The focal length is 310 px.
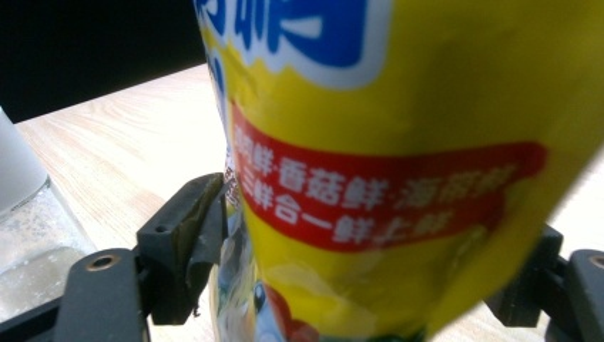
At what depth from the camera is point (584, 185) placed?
0.674 ft

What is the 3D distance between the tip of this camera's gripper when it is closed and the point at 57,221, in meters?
0.14

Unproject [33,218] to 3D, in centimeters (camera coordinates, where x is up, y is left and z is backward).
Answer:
(-2.3, 12.7, -14.5)

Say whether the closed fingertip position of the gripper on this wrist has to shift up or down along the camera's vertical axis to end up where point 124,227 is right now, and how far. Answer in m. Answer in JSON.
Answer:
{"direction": "down", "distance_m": 0.034}

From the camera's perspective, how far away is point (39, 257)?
15.8 centimetres

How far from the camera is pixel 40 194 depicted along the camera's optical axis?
0.15 meters

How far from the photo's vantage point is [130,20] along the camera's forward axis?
0.67 m

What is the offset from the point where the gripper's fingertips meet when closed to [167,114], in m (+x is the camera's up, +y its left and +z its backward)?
(0.081, 0.187, -0.298)

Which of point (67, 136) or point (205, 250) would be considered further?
point (67, 136)

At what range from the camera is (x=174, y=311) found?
0.221 ft

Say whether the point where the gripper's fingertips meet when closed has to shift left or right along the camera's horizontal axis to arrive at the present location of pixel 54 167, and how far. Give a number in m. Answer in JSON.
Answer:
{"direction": "left", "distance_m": 0.265}

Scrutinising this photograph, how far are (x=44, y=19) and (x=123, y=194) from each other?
566 millimetres

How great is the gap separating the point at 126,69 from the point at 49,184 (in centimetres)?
65.6

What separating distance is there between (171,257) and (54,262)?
14.4 cm

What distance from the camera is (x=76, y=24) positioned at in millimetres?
620

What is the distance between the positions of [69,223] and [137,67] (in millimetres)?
663

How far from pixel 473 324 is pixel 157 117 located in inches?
15.96

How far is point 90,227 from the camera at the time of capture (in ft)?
0.74

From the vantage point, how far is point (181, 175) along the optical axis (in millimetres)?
273

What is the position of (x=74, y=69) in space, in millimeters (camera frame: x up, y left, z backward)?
(214, 478, -647)

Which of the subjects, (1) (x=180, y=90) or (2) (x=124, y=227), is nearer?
(2) (x=124, y=227)

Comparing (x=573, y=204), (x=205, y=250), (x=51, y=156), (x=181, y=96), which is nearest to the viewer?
(x=205, y=250)

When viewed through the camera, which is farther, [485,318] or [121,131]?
[121,131]

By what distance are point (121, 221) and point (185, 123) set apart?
0.18m

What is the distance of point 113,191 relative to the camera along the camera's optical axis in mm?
264

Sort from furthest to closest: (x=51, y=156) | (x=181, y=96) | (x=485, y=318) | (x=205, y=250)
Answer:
(x=181, y=96), (x=51, y=156), (x=485, y=318), (x=205, y=250)

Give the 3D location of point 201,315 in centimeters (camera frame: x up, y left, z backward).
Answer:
(-7.1, 4.9, -15.1)
